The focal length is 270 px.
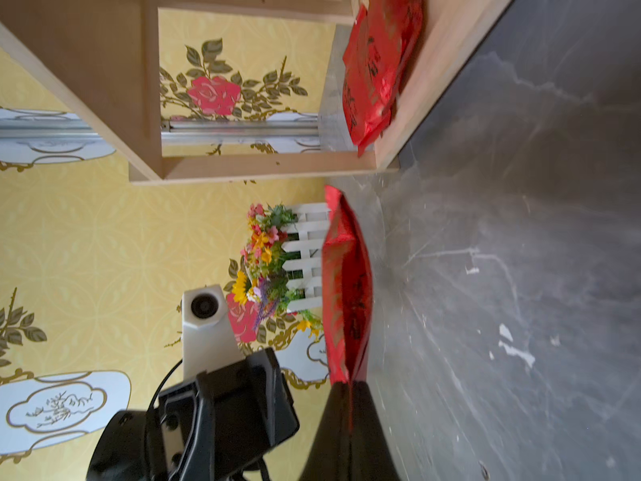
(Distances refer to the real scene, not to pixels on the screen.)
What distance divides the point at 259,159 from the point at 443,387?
0.788 feet

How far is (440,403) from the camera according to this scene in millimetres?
222

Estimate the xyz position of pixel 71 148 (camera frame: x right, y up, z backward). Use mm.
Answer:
(-572, 199, -682)

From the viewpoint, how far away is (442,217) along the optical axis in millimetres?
199

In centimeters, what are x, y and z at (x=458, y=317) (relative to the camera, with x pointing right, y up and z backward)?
(10.2, -5.3, -18.9)

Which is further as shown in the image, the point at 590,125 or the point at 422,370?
the point at 422,370

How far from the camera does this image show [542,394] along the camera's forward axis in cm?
12.7

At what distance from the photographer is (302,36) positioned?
1.634ft

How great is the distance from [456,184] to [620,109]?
0.094 meters

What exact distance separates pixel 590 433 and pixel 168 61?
2.303 feet

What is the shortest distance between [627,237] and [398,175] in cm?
19.1

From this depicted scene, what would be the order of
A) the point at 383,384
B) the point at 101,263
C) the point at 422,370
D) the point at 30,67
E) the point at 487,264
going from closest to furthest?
the point at 30,67, the point at 487,264, the point at 422,370, the point at 383,384, the point at 101,263

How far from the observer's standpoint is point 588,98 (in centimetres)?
9.8

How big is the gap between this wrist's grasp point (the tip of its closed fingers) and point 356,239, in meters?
0.057

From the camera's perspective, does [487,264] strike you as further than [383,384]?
No

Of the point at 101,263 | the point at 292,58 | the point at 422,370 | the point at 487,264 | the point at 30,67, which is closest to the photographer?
the point at 30,67

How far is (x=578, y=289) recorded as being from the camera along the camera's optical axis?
4.21 inches

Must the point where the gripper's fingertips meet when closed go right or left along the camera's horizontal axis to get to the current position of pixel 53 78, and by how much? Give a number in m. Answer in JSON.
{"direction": "left", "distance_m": 0.126}

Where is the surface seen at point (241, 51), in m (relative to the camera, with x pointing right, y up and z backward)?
(-0.145, 0.329, -0.522)

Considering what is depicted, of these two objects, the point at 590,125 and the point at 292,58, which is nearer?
the point at 590,125

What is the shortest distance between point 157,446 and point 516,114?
0.306 m

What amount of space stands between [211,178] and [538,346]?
0.250 metres

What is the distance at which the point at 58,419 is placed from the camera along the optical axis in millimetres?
599

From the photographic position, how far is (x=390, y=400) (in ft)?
1.116

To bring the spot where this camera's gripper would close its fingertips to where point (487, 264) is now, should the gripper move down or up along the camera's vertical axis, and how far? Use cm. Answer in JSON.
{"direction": "up", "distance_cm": 3.7}

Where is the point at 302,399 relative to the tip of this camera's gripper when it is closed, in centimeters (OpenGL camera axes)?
(-4.8, -30.6, -55.9)

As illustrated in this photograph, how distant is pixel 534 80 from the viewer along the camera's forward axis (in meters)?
0.120
